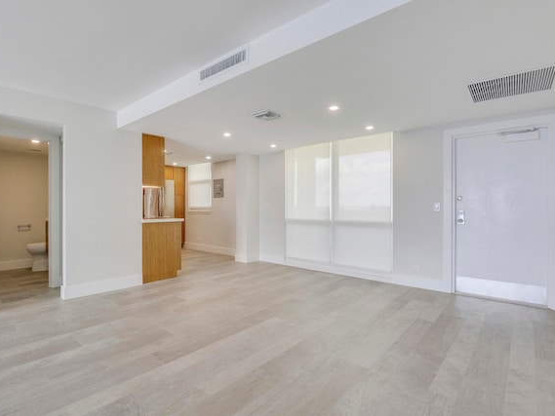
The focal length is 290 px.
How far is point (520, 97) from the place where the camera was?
3162 mm

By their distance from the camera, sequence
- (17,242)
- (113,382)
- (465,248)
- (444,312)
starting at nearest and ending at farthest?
(113,382), (444,312), (465,248), (17,242)

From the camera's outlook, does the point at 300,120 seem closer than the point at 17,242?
Yes

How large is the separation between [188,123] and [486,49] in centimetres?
328

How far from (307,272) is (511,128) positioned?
364cm

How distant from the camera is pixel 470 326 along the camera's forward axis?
9.84 ft

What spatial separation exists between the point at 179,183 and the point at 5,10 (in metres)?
6.48

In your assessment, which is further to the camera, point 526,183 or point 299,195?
point 299,195

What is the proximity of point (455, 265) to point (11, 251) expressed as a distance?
7.74 m

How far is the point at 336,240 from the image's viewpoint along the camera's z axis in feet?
17.7

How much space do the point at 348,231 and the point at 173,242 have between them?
3081mm

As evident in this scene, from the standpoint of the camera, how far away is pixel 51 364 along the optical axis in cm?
213

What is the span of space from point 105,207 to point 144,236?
0.74 meters

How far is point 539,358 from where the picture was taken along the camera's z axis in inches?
93.8

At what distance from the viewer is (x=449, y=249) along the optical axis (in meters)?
4.17

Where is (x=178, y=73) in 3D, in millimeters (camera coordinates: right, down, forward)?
(-1018, -1383, 2953)

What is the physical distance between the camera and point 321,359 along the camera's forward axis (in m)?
2.30

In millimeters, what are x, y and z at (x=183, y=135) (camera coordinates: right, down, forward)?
(-1551, -1187, 4731)

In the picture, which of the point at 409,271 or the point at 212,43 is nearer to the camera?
the point at 212,43

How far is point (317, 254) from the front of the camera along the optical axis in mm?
5653

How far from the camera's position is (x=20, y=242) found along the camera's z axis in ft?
18.2

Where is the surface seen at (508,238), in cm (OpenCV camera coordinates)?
(295, 39, 383)

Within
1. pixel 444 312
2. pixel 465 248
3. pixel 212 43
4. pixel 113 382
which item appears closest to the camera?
pixel 113 382
